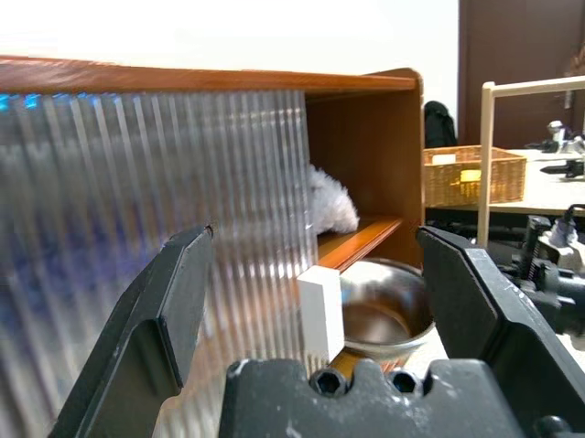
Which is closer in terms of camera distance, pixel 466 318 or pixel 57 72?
pixel 466 318

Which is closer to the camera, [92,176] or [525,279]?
[92,176]

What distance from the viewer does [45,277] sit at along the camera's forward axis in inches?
5.65

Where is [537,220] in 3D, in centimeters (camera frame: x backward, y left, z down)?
(-35.8, -24.4, 0.2)

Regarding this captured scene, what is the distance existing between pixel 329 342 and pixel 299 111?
16.1 cm

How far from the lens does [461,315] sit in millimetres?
84

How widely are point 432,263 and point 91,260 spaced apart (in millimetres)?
139

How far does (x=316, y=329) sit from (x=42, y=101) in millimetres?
201

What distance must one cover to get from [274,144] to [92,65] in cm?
11.9

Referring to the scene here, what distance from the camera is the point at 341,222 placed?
38.2cm

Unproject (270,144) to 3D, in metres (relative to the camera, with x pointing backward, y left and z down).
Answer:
(-0.232, 0.014, -0.048)

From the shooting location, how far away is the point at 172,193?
18.5cm

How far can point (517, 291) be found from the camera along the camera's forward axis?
76 mm

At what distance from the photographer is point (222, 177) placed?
207 millimetres

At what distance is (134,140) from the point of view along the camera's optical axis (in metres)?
0.168

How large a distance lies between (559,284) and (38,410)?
37.8 centimetres

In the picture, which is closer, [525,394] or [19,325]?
[525,394]

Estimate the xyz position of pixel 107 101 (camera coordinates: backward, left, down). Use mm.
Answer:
(-156, 80, -51)

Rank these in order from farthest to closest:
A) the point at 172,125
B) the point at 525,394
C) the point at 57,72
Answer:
the point at 172,125, the point at 57,72, the point at 525,394

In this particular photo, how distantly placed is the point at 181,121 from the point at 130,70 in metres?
0.041

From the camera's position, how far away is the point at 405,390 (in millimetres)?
64

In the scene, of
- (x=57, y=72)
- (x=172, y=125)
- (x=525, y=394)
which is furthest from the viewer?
(x=172, y=125)

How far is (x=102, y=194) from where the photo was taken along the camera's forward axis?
15.9 centimetres
